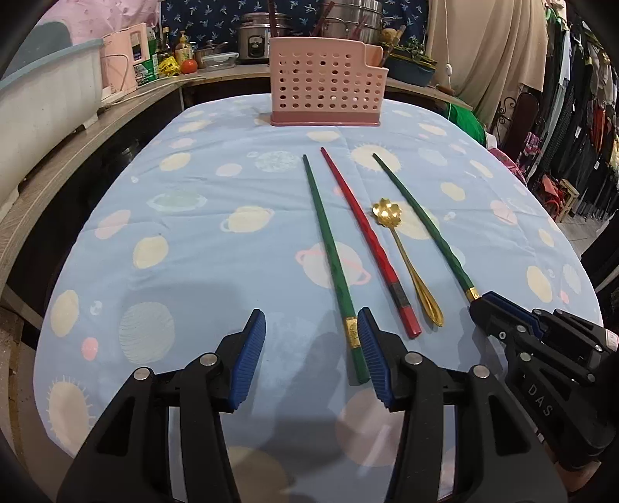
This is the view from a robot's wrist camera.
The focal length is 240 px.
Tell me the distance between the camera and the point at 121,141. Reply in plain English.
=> Seen from the camera, the point at 121,141 lies at a depth of 0.427 metres.
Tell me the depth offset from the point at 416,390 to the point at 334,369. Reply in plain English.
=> With the point at 416,390 set to zero depth, the point at 334,369 sits at 0.061 metres.
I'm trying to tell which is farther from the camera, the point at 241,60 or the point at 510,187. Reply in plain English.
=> For the point at 241,60 versus the point at 510,187, the deeper object is the point at 241,60.
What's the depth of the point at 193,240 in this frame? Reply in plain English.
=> From the lens, the point at 193,240 is about 0.176 metres away.
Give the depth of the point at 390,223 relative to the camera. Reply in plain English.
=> Looking through the camera, the point at 390,223 is about 0.196 metres away.
